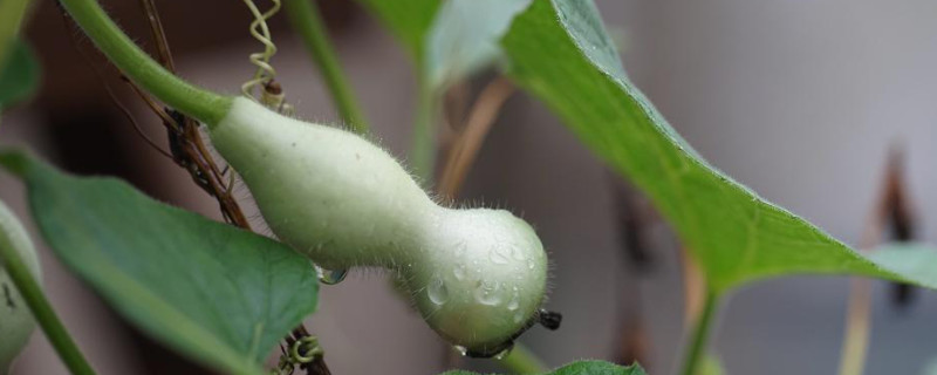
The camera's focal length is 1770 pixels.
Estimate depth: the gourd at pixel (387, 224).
Maybe 37.0 centimeters.

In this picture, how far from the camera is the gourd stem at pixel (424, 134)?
56.6 centimeters from the camera.

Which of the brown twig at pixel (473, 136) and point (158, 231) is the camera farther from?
The brown twig at pixel (473, 136) is farther.

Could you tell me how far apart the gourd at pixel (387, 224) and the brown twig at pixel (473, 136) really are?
It comes to 23.0 centimeters.

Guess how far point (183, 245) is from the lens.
I'd say 35.8 centimeters.

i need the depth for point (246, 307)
Approximately 36.2 centimeters.

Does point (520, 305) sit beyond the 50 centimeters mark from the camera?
no

